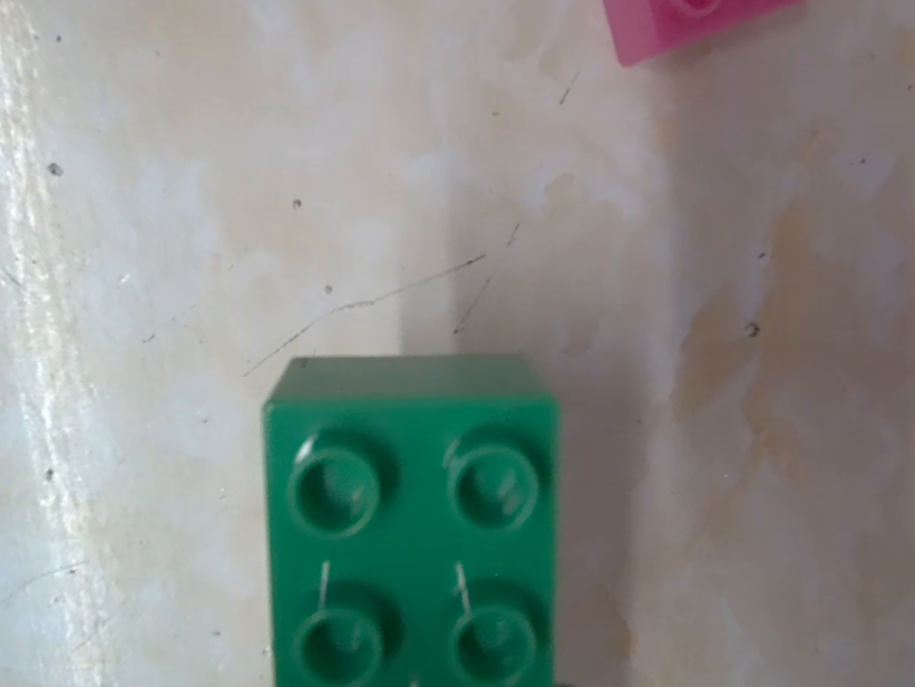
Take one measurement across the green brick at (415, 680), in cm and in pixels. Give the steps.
True span: about 2.9 cm
Edges: (276, 683), (553, 679)
Apparent span = sqrt((553 - 276)^2 + (683 - 679)^2) = 277 px
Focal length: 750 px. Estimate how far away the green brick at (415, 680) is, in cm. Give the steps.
Depth = focal length * true span / apparent span = 750 * 2.9 / 277 = 7.9 cm
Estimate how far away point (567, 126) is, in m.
0.156
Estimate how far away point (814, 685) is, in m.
0.181
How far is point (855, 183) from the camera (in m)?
0.164
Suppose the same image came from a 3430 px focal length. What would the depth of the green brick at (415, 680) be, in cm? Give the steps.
Depth = focal length * true span / apparent span = 3430 * 2.9 / 277 = 35.9 cm
